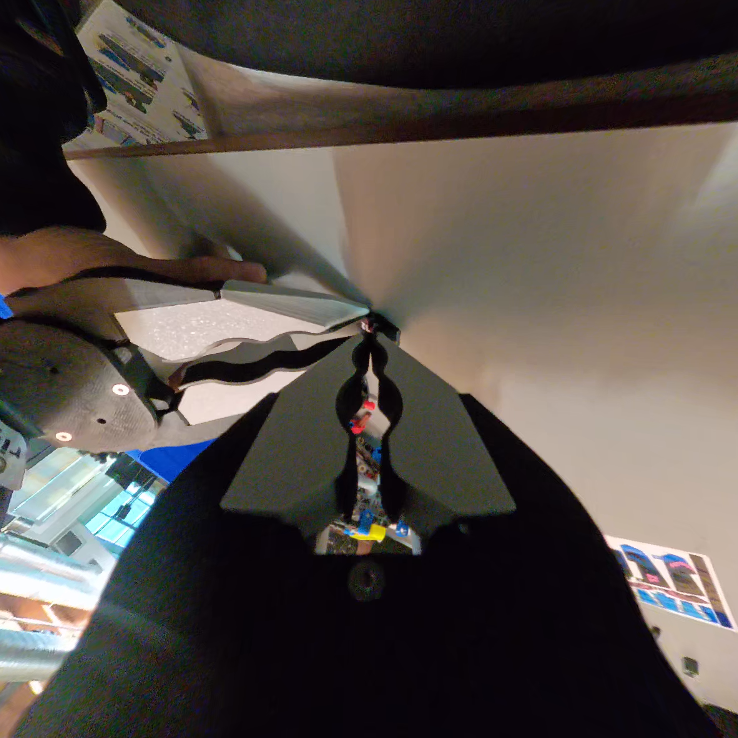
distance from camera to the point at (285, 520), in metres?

It's 0.063 metres away.

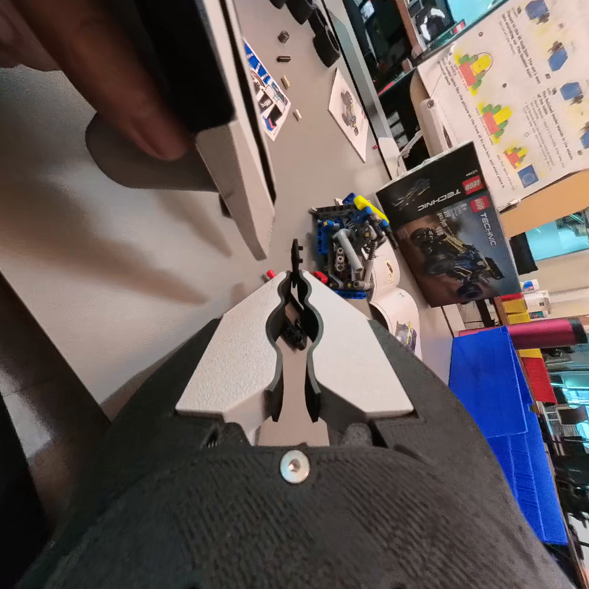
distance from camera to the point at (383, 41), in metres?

It's 1.415 metres away.

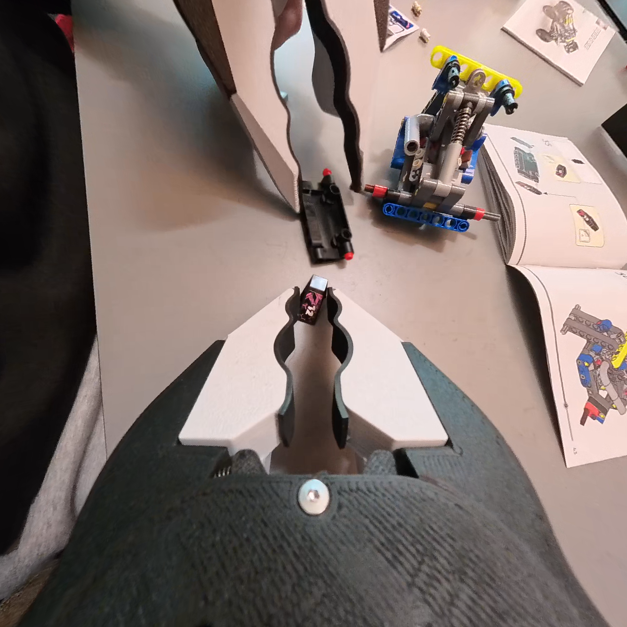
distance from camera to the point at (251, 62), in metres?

It's 0.119 metres away.

